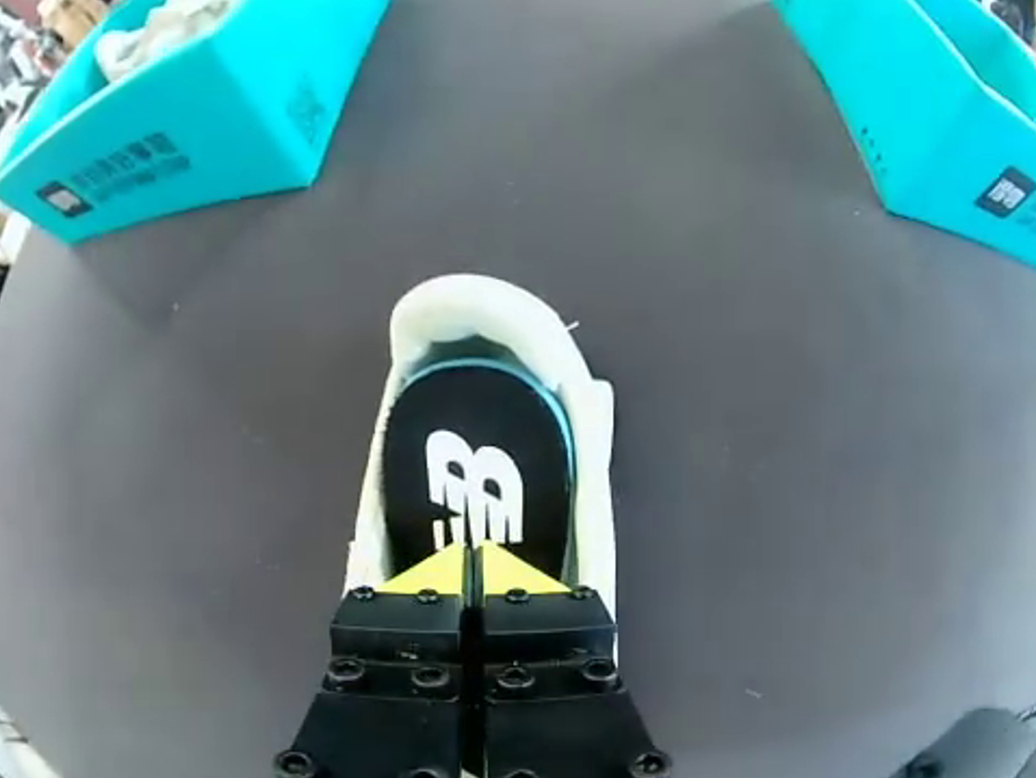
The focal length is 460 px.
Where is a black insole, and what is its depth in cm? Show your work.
Location: (475, 451)
Opposite edges: (382, 465), (570, 470)
Apparent span = sqrt((570 - 382)^2 + (470 - 465)^2) = 188 px
True span: about 5.5 cm
Distance from the camera = focal length * true span / apparent span = 460 * 5.5 / 188 = 13.5 cm
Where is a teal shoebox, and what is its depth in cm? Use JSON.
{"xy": [224, 120], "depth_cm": 21.3}
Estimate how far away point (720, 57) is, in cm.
26.3
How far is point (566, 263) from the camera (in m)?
0.237
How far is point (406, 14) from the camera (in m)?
0.333
